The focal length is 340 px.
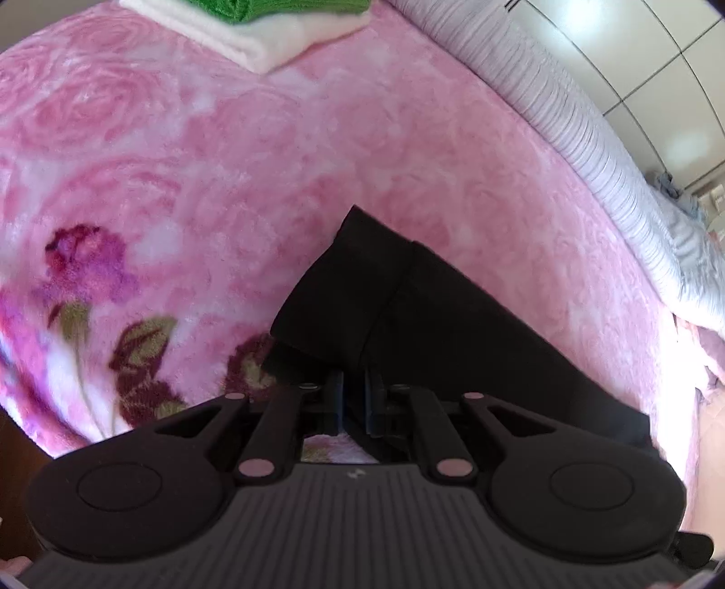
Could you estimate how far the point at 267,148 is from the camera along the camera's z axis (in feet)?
0.789

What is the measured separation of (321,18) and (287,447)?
0.434 metres

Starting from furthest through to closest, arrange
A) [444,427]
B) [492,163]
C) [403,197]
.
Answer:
[492,163]
[403,197]
[444,427]

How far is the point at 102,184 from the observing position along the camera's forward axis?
16.6 cm

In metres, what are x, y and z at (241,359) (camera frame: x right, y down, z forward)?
(-0.065, 0.039, 0.178)

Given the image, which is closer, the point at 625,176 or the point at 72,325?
the point at 72,325

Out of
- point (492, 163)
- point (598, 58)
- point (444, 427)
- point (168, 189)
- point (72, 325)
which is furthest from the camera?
point (598, 58)

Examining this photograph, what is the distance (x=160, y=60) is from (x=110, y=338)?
0.256 meters

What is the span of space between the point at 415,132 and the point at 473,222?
0.119 metres

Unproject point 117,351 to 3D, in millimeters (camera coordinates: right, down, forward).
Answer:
(-127, 33, 144)

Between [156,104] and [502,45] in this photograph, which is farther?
[502,45]

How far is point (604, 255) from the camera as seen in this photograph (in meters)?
0.541

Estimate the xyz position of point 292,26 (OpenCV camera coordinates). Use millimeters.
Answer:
(-69, -280, 274)

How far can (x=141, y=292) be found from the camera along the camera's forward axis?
0.162 meters

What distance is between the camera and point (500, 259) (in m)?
0.326

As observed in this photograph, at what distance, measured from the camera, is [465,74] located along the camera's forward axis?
52.4cm

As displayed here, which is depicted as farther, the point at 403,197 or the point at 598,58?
the point at 598,58

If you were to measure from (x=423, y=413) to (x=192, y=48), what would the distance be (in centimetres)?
36.5

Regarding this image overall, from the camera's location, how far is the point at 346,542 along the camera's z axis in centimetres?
4.2

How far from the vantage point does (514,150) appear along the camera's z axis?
18.53 inches

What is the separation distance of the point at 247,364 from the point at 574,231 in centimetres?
54.4

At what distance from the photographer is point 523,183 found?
434 mm

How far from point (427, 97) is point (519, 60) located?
33.6 cm
